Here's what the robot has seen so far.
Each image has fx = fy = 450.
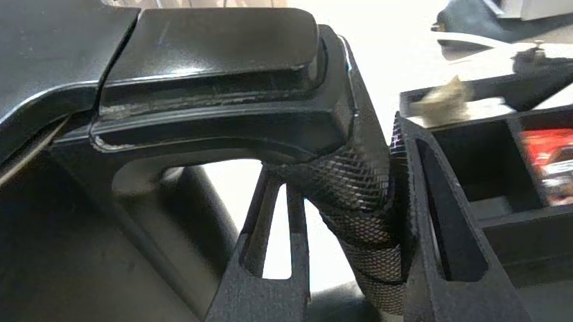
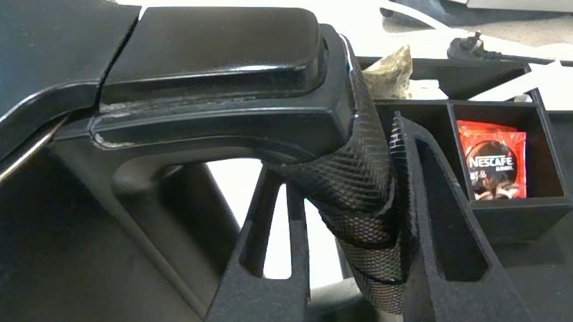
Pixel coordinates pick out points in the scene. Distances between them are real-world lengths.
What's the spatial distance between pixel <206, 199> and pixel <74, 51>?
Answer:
Approximately 5.2 cm
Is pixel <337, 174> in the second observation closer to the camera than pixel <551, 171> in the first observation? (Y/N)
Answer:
Y
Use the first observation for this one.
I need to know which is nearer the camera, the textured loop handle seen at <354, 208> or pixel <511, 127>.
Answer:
The textured loop handle seen at <354, 208>
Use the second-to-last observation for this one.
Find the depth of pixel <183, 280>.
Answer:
Approximately 12.3 cm
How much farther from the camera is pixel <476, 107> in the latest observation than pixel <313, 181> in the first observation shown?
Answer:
24.5 cm
